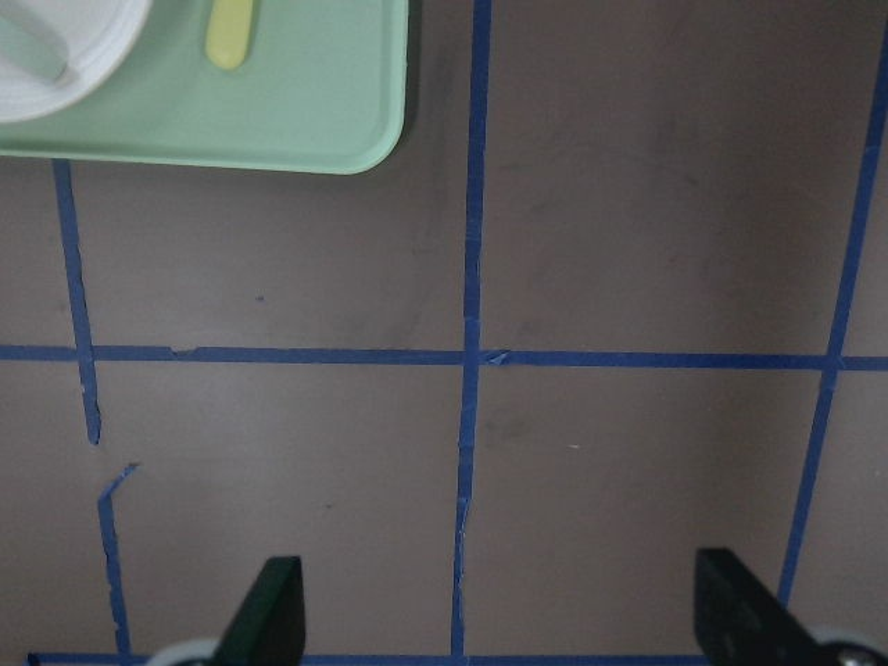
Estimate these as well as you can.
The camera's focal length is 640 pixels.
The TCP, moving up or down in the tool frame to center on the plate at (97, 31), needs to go 0.202 meters up.
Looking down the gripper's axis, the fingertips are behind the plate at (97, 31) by 0.206 meters.
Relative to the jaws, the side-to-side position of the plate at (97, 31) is 0.203 meters to the left.
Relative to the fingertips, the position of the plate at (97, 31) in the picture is higher.
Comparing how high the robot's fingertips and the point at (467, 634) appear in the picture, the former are higher.
